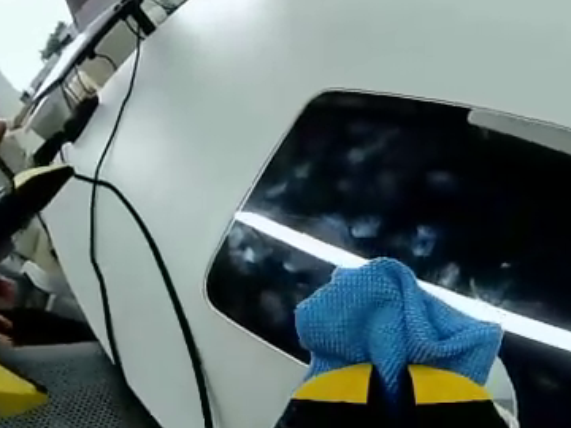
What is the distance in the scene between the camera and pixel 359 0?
0.947 ft

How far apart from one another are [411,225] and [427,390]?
0.085 m

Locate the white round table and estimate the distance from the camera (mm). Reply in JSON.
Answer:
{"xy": [513, 7], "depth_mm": 195}

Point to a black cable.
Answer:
(153, 244)

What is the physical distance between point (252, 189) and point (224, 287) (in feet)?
0.209

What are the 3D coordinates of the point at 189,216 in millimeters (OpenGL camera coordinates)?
(-70, -2, -234)

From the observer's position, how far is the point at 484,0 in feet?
0.698

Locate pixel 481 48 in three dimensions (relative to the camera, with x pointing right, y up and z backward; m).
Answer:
(0.132, 0.122, -0.186)

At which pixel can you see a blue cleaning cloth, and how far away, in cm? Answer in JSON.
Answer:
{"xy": [387, 316], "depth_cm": 10.6}

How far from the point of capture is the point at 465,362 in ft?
0.301

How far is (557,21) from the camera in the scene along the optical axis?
167 mm

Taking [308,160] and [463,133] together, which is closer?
[463,133]

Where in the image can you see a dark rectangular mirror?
(481, 211)

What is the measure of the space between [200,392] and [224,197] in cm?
12.4

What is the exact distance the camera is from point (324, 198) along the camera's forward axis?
179 mm

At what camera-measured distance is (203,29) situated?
445 millimetres

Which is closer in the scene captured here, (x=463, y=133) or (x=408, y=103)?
(x=463, y=133)

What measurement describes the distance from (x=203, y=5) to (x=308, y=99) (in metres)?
0.477

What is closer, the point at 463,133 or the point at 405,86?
the point at 463,133

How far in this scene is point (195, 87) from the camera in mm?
334

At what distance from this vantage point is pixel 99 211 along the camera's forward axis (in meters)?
0.320
